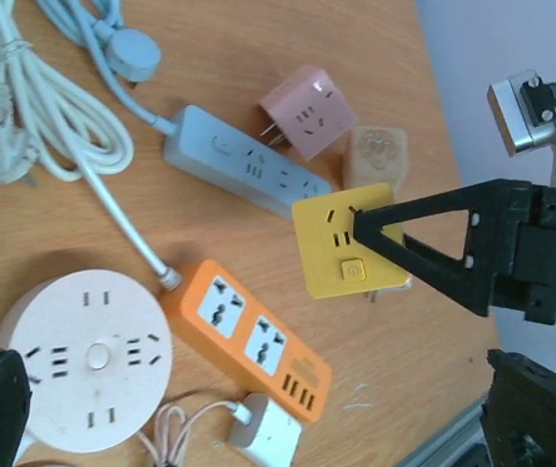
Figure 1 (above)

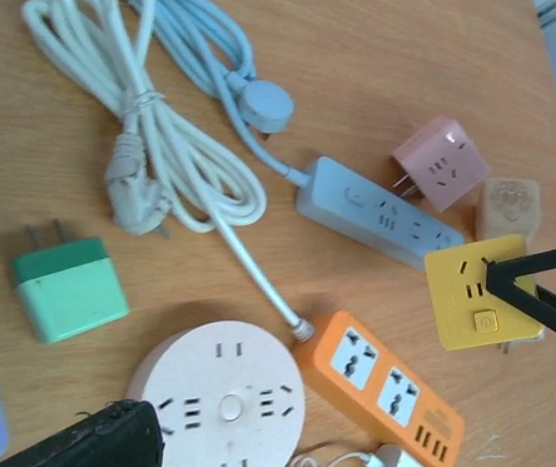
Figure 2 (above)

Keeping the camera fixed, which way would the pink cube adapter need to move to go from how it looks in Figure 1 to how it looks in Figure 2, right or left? right
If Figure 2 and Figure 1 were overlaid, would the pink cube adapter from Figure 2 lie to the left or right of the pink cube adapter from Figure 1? right
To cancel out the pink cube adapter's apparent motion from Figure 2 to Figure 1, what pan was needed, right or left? left
